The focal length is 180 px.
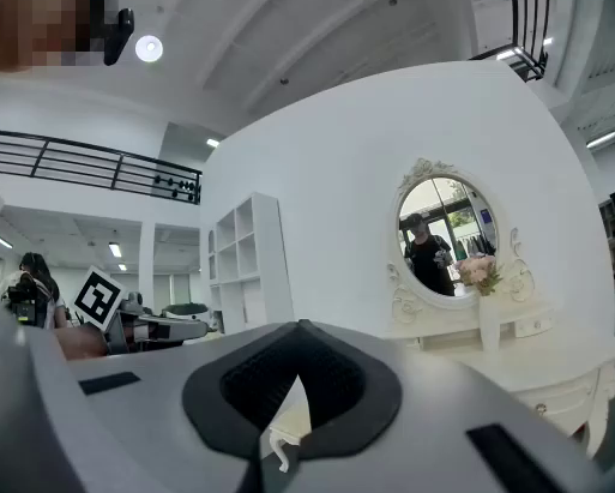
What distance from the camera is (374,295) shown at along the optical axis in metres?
0.94

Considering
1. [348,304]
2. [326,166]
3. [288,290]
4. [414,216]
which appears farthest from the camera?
[288,290]

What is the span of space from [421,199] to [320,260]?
0.69 meters

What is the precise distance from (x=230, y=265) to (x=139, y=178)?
9.909 ft

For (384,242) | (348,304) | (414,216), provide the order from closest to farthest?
(414,216) < (384,242) < (348,304)

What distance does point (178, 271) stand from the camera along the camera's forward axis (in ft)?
13.09

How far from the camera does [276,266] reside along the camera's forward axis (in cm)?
131.2

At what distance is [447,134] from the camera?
0.70 metres

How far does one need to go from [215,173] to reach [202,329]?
3086 mm

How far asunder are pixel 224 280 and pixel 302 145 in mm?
1380

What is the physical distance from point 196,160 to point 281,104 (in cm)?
273.4

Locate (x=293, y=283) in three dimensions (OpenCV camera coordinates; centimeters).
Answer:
(-10.6, 27.8, 134.0)

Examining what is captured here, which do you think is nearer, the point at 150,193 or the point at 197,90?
the point at 150,193

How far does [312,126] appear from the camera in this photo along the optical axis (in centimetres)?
131.5

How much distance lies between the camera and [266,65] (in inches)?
123.16

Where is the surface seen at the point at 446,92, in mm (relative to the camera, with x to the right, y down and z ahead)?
(794, -836, 670)

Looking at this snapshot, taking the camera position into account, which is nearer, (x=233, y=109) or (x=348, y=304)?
(x=348, y=304)

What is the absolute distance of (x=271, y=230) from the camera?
53.90 inches

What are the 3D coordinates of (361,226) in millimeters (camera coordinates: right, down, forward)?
(311, -115, 1017)

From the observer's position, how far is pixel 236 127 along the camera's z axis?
4.27m

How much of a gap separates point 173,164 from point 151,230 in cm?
173.9

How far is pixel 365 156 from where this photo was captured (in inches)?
39.78

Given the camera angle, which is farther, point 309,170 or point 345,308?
point 309,170
